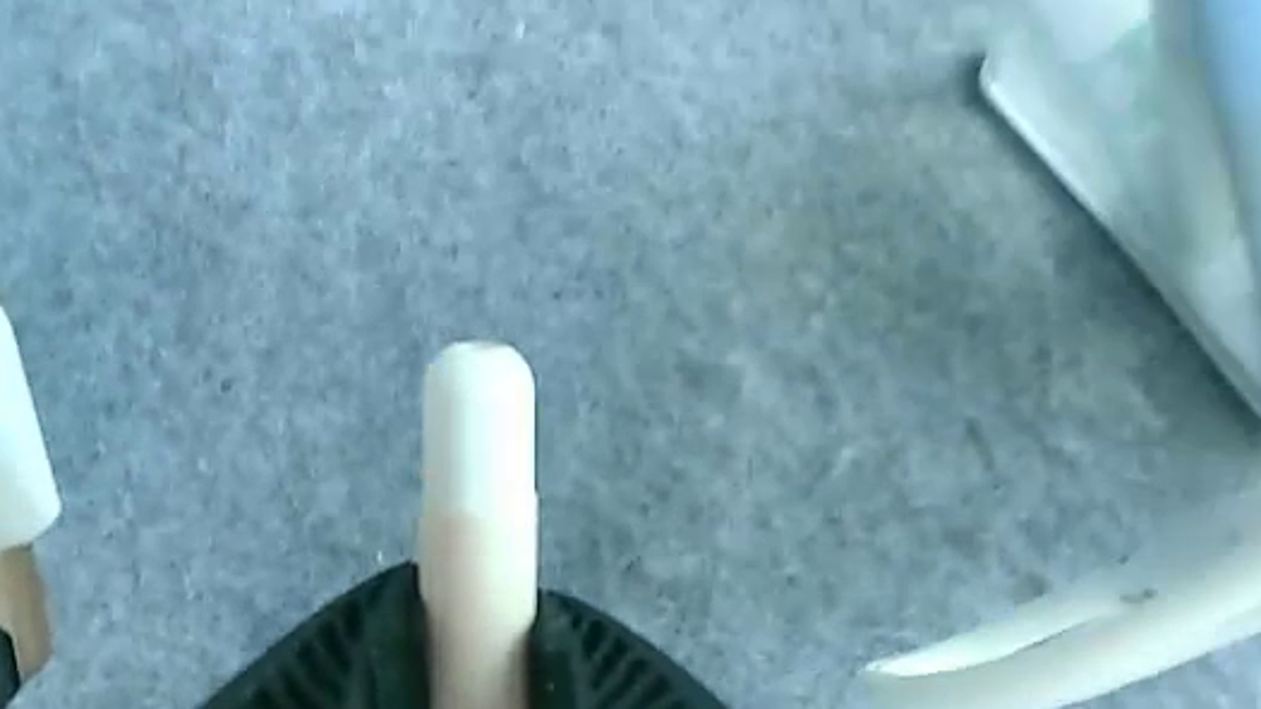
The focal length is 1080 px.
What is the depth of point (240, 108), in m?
0.239
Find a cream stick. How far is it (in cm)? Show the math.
Position in the image: (475, 523)
Opposite edges: (430, 659), (526, 659)
Size in the image = 526 − 430 = 96 px
Actual size ≈ 1.1 cm
Distance = focal length × actual size ÷ size in the image = 1080 × 1.1 ÷ 96 = 12.4 cm
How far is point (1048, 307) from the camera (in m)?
0.256
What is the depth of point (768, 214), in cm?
25.2
